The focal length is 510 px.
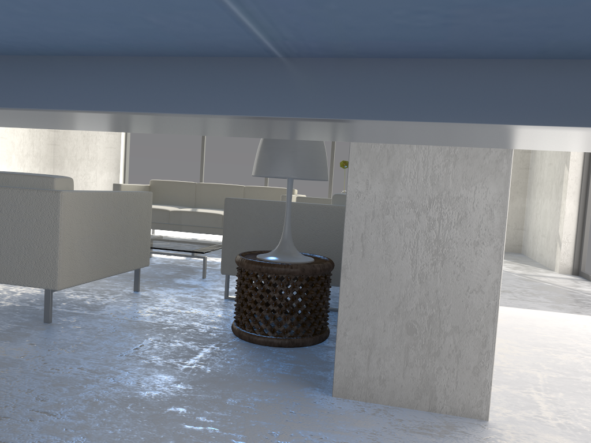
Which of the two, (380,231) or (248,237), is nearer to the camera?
(380,231)

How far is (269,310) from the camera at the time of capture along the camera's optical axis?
215cm

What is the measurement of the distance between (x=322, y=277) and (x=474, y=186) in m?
0.87

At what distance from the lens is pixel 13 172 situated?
2.38m

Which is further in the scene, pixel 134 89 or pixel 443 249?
pixel 443 249

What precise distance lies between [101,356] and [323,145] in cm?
124

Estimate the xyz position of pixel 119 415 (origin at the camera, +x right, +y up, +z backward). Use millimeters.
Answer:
(-499, -549, -1448)

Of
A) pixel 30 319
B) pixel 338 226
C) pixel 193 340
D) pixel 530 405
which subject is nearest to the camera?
pixel 530 405

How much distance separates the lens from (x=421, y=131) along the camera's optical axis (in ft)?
1.07

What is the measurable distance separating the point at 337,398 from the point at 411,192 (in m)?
0.70

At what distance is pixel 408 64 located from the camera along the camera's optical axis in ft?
0.95

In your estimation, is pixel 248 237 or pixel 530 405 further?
pixel 248 237

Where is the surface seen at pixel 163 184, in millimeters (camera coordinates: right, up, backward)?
(-1501, 422, -5798)

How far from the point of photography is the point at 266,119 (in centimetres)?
32

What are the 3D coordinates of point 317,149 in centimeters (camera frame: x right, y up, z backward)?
(10, 31, -220)

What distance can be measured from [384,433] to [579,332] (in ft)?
5.89

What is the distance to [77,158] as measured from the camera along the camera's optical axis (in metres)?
8.05

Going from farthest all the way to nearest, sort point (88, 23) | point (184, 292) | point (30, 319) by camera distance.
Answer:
point (184, 292) > point (30, 319) > point (88, 23)

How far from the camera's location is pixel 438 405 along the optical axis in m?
1.60

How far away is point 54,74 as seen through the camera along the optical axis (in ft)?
1.11

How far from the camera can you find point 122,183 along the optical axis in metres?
7.97

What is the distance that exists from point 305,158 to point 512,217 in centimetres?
529

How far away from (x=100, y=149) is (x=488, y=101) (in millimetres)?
8357
